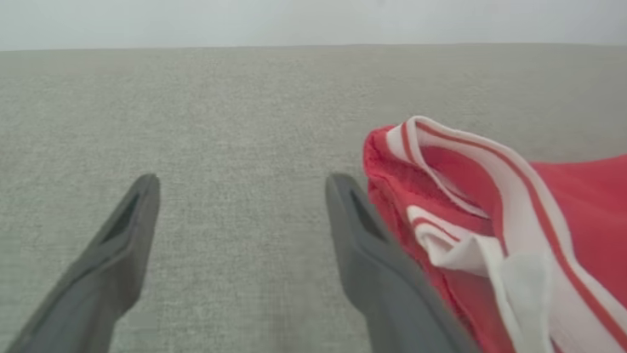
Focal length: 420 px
Prompt: Pixel column 516, row 221 or pixel column 396, row 23: which one is nearer the camera? Answer in JSON.
Response: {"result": "pixel column 516, row 221"}

Prompt: What distance is pixel column 400, row 293 from the camera at (mm)? Answer in JSON.
Response: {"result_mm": 78}

Prompt: Distance from camera: which is greater, pixel column 617, row 224 or pixel column 40, row 33? Answer in JSON.
Response: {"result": "pixel column 40, row 33"}

Prompt: Tell me the distance from the camera to pixel column 441, row 177. I need it in mm. Answer in JSON.
Response: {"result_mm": 203}

Prompt: Quick one: depth of pixel column 321, row 141 (mm)? Answer in JSON.
Response: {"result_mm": 249}

Prompt: I'd like to know the distance between pixel column 40, row 33 and pixel column 441, row 177. I need it in mm. Answer in JSON.
Response: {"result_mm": 526}

